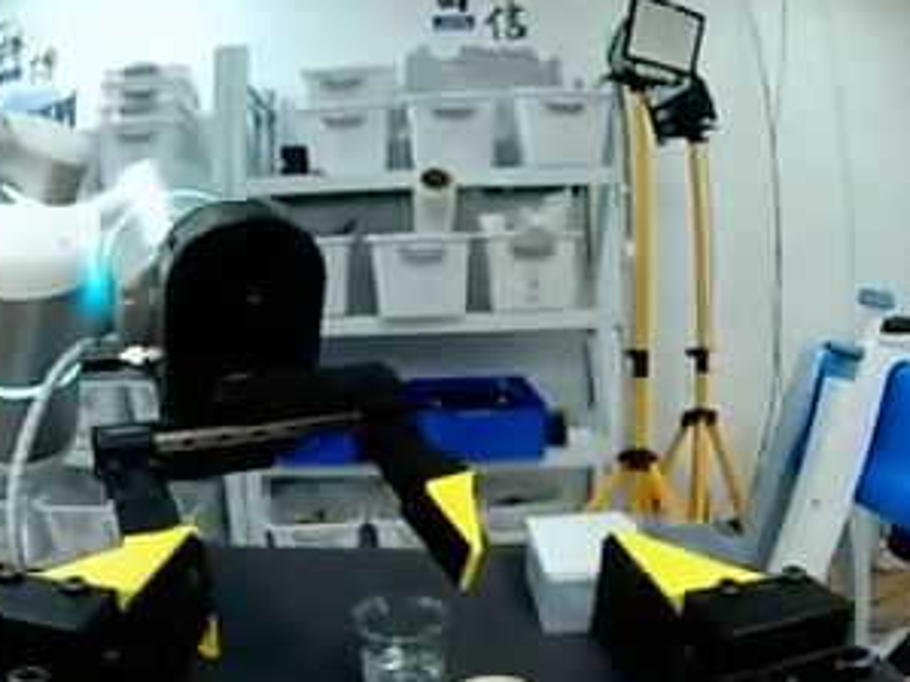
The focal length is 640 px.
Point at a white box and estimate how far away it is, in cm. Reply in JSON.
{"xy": [415, 269], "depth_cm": 176.3}
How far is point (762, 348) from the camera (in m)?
2.325
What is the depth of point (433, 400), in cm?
219.5
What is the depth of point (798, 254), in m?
2.323
